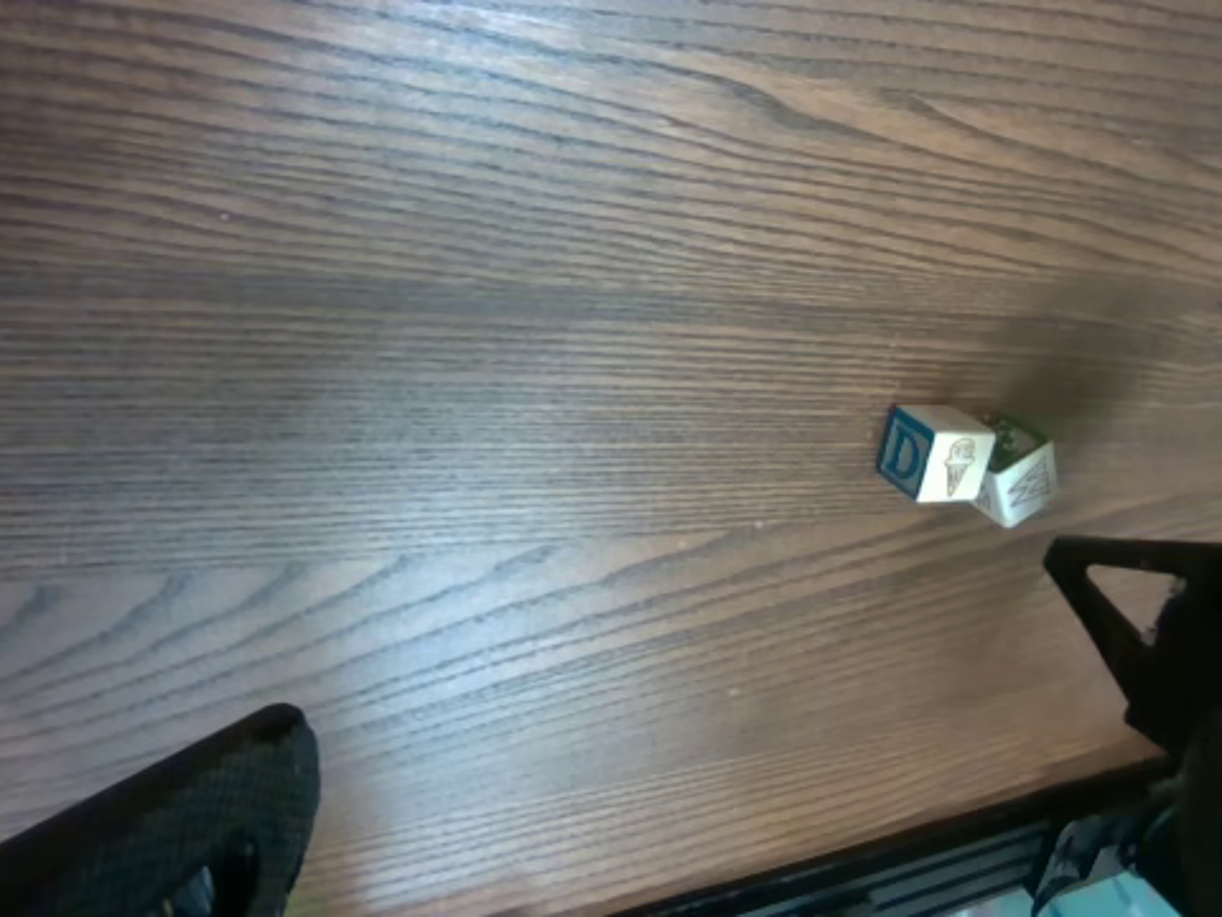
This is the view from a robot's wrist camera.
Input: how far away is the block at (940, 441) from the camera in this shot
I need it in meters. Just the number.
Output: 0.308
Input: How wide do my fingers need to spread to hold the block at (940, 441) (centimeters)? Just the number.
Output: 4.0
